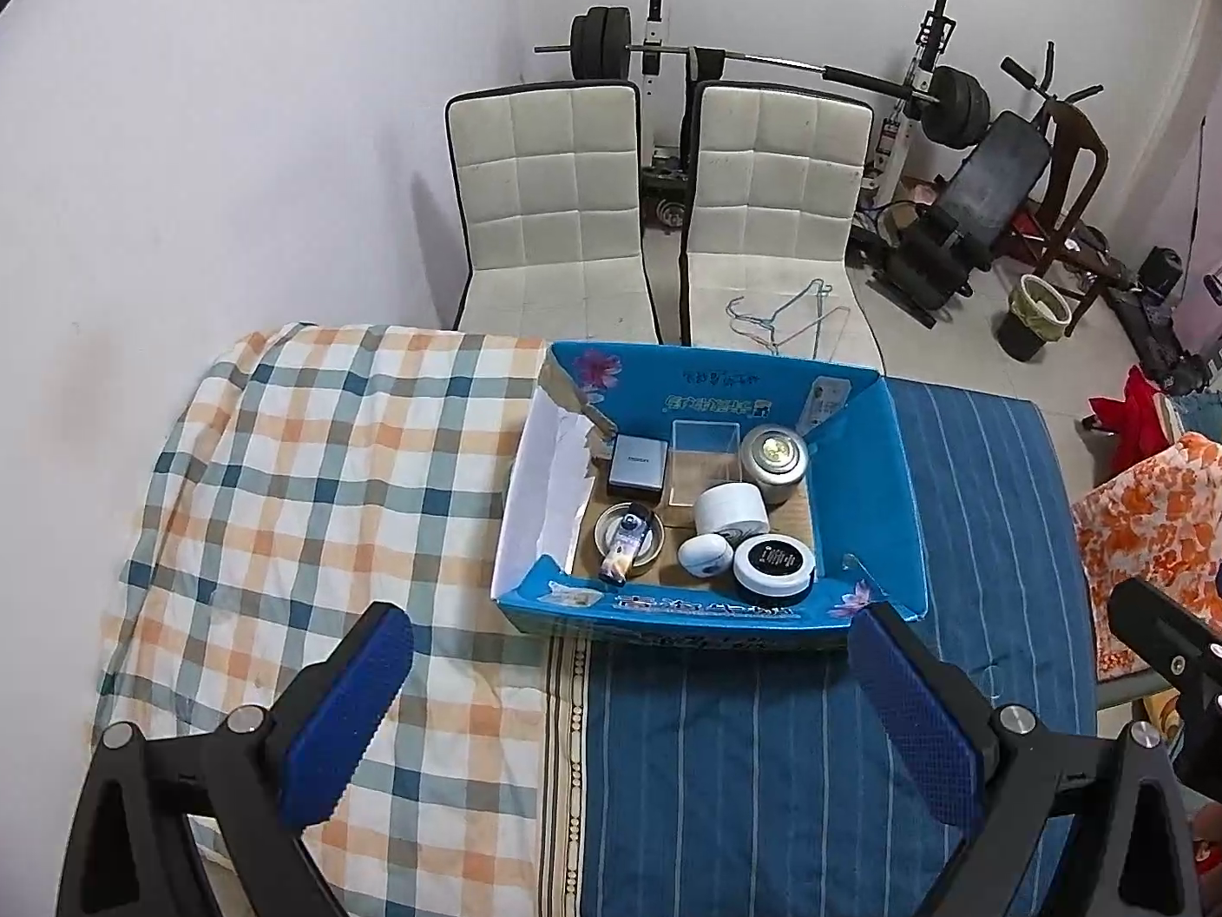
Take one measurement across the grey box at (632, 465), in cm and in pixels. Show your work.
True size ≈ 5.2 cm
Opposite edges: (611, 462), (664, 470)
Size in pixels = sqrt((664 - 611)^2 + (470 - 462)^2) = 54 px
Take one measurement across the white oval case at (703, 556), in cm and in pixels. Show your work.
True size ≈ 5.1 cm
Opposite edges: (678, 562), (733, 549)
Size in pixels = sqrt((733 - 678)^2 + (562 - 549)^2) = 57 px
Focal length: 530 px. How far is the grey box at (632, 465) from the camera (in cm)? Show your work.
Depth = focal length * true size / size in pixels = 530 * 5.2 / 54 = 51.0 cm
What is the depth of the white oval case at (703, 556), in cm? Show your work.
Depth = focal length * true size / size in pixels = 530 * 5.1 / 57 = 47.4 cm
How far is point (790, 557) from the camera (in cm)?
45.6
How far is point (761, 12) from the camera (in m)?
1.473
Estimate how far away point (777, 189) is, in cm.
106.5
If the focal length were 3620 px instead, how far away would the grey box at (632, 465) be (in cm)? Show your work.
Depth = focal length * true size / size in pixels = 3620 * 5.2 / 54 = 348.6 cm
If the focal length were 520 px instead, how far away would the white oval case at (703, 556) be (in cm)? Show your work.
Depth = focal length * true size / size in pixels = 520 * 5.1 / 57 = 46.5 cm
